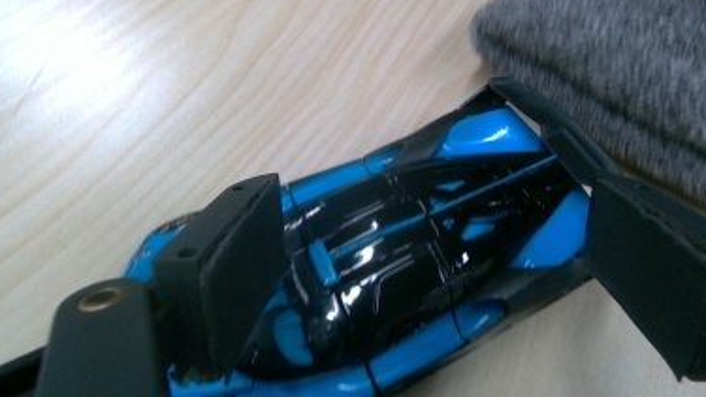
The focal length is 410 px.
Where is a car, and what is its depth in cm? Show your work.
Position in the image: (433, 230)
Edges: (337, 166), (436, 366)
Size in pixels = sqrt((436 - 337)^2 + (366 - 166)^2) = 223 px
Real size ≈ 6.3 cm
Distance = focal length * real size / size in pixels = 410 * 6.3 / 223 = 11.6 cm
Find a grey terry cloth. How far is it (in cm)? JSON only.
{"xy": [639, 44], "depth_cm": 14.5}
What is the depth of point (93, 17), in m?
0.186
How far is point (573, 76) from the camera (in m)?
0.153
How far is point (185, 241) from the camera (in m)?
0.070
